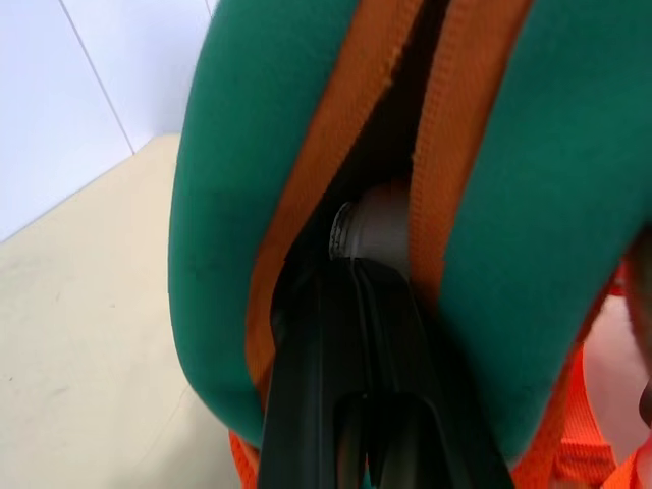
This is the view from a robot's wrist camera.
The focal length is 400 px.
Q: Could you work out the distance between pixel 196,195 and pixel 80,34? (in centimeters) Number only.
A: 62.6
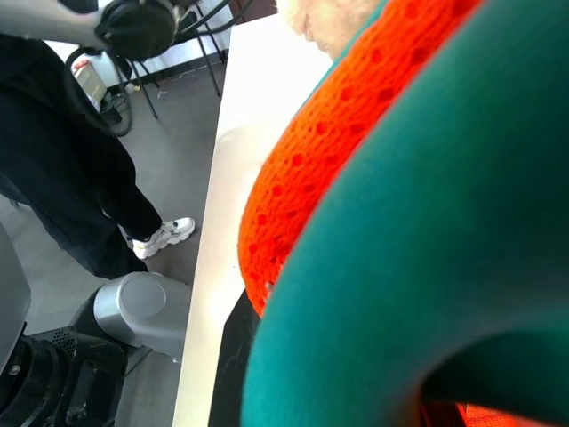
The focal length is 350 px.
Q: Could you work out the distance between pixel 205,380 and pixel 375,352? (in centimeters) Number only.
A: 20.6
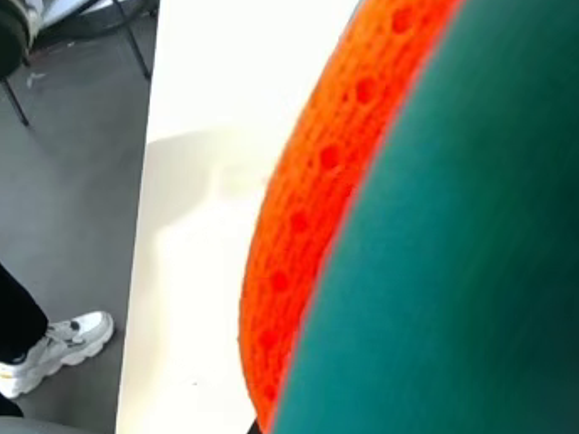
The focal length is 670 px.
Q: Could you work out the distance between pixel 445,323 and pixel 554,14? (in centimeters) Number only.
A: 2.7
